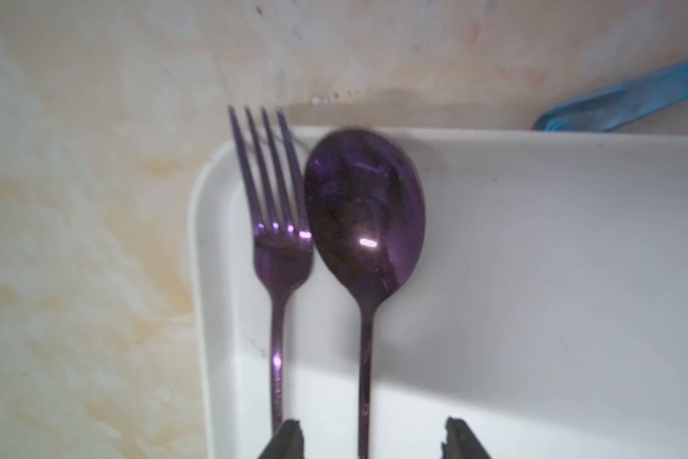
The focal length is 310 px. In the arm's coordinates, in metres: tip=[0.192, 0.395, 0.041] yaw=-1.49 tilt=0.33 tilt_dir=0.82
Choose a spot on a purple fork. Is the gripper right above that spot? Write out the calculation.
Purple fork: pixel (277, 244)
Spot straight below the gripper: (391, 379)
Offset right in the picture ≈ -0.037 m
Offset up in the picture ≈ 0.046 m
Picture right, in the arm's axes = (cos(yaw), sin(yaw)) = (cos(-1.49), sin(-1.49)) = (0.081, -0.997)
Picture up, in the arm's axes = (-sin(yaw), cos(yaw)) = (0.997, 0.081)
Move = offset right * picture right + offset up * picture up = -0.037 * (0.081, -0.997) + 0.046 * (0.997, 0.081) = (0.043, 0.041) m
Target = tip + move = (0.192, 0.395) + (0.043, 0.041) = (0.235, 0.436) m
Length of the move = sqrt(0.043^2 + 0.041^2) = 0.059 m
Lined up (within 0.02 m)? 0.059 >= 0.02, so no
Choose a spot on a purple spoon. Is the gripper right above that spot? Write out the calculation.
Purple spoon: pixel (365, 216)
Spot straight below the gripper: (391, 379)
Offset right in the picture ≈ -0.005 m
Offset up in the picture ≈ 0.058 m
Picture right, in the arm's axes = (cos(yaw), sin(yaw)) = (cos(-1.49), sin(-1.49)) = (0.081, -0.997)
Picture up, in the arm's axes = (-sin(yaw), cos(yaw)) = (0.997, 0.081)
Move = offset right * picture right + offset up * picture up = -0.005 * (0.081, -0.997) + 0.058 * (0.997, 0.081) = (0.057, 0.010) m
Target = tip + move = (0.192, 0.395) + (0.057, 0.010) = (0.249, 0.405) m
Length of the move = sqrt(0.057^2 + 0.010^2) = 0.058 m
Lined up (within 0.02 m)? 0.058 >= 0.02, so no
